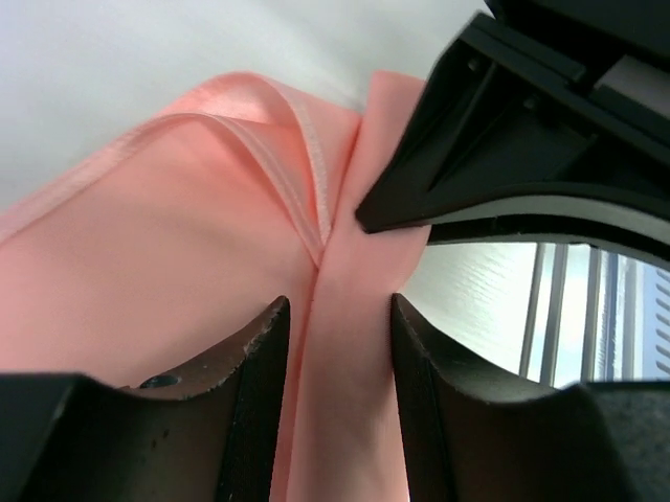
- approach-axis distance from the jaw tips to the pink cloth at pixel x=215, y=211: 0.038 m
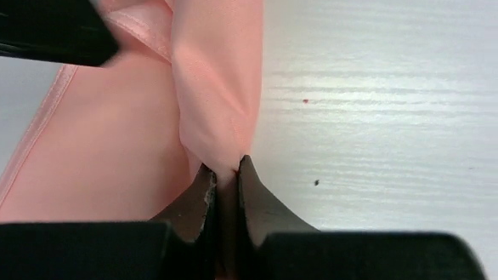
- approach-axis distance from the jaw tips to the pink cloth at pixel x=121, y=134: 0.021 m
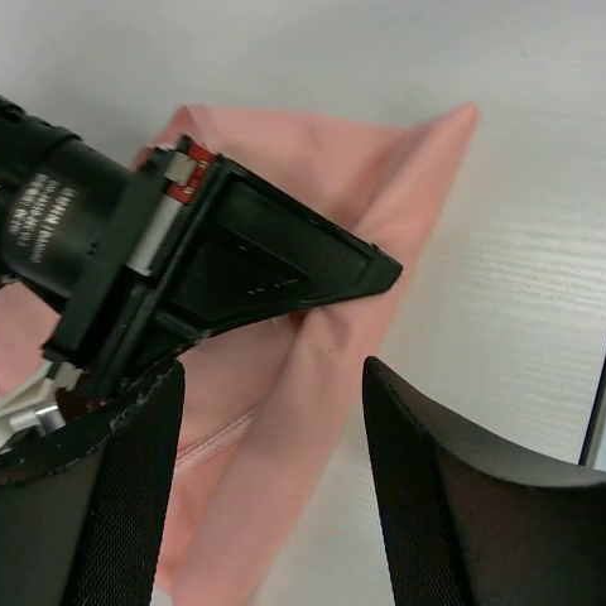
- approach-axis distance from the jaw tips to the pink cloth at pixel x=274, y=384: 0.039 m
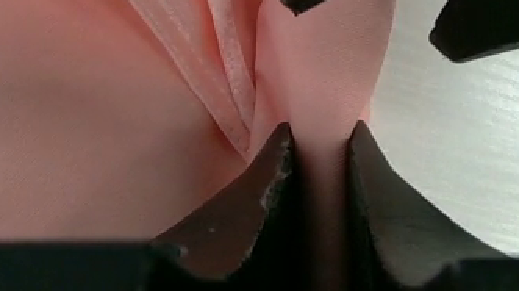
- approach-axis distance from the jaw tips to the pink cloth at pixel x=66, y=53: 0.015 m
